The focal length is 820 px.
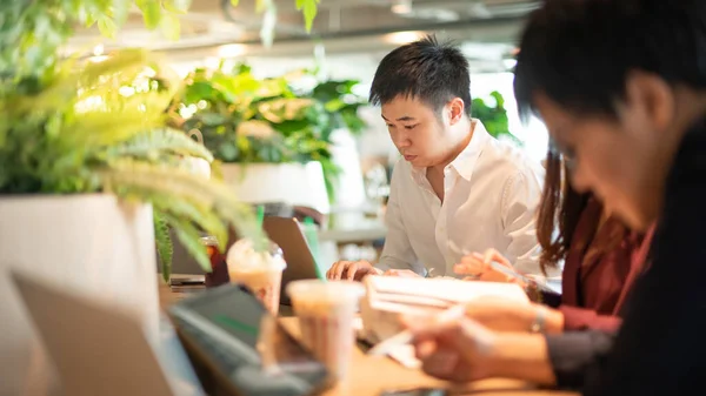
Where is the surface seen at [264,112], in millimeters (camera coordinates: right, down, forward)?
(-360, -348, 3322)

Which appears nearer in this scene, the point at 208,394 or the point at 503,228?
the point at 208,394

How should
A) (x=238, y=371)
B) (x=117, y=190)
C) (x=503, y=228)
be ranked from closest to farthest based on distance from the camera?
(x=238, y=371), (x=117, y=190), (x=503, y=228)

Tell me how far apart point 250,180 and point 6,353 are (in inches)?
84.8

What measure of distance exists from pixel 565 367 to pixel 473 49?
9.41 meters

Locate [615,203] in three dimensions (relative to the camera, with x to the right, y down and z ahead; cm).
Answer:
(39, 1, 120)

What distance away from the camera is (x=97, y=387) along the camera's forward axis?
43.1 inches

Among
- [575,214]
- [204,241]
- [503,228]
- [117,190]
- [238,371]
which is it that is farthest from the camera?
[503,228]

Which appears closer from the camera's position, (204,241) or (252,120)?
(204,241)

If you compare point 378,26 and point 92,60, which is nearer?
point 92,60

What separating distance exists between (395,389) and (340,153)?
4.89 meters

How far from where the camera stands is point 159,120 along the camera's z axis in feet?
4.44

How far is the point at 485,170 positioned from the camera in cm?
293

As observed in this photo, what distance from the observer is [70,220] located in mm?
1104

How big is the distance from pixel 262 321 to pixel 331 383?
12 cm

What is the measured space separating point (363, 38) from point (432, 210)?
6404 mm

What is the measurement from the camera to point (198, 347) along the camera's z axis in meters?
1.04

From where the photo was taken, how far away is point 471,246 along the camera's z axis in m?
2.91

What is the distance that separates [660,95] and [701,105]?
0.06 meters

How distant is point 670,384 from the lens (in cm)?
99

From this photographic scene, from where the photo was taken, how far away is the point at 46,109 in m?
1.12

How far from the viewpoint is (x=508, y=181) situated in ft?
9.34

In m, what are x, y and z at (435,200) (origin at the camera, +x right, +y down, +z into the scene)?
(0.31, 0.01, 3.08)
